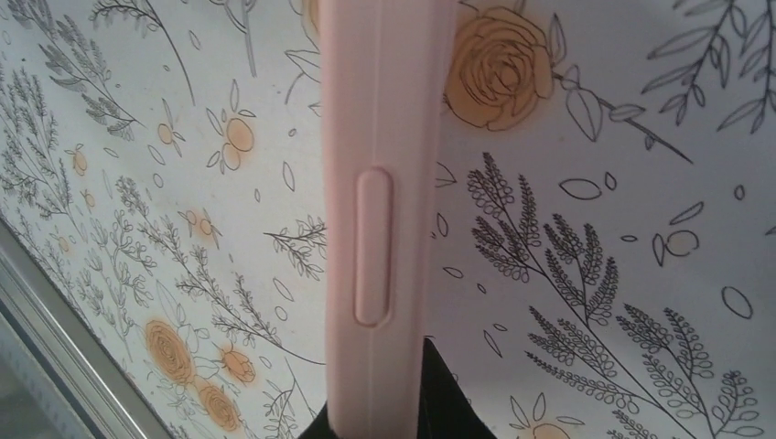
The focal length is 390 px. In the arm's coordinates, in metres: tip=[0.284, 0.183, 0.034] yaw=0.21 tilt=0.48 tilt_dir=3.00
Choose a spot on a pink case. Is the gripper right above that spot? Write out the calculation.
Pink case: pixel (386, 38)
Spot straight below the gripper: (438, 311)
Offset right in the picture ≈ 0.018 m (measured in the arm's xy plane; from this camera angle, the point appears left of the landing spot)
Offset up in the picture ≈ 0.066 m
Picture right, in the arm's axes = (cos(yaw), sin(yaw)) = (cos(0.21), sin(0.21)) = (0.978, 0.208)
Picture up, in the arm's axes = (-sin(yaw), cos(yaw)) = (-0.208, 0.978)
Move = offset right · picture right + offset up · picture up = 0.018 · (0.978, 0.208) + 0.066 · (-0.208, 0.978) = (0.004, 0.068) m
New position = tip + move = (0.284, 0.183) + (0.004, 0.068) = (0.288, 0.251) m
Distance to move = √(0.004² + 0.068²) = 0.068 m
Lined up (within 0.02 m)? 0.068 ≥ 0.02, so no
